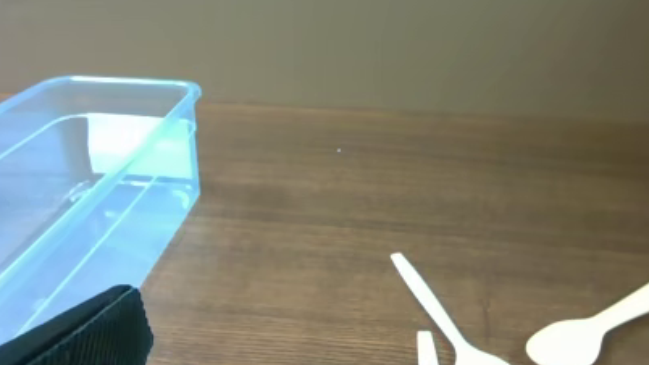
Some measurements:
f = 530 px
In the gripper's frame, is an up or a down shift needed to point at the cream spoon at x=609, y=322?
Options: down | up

down

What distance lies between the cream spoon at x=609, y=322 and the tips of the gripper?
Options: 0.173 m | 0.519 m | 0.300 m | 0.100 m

0.300 m

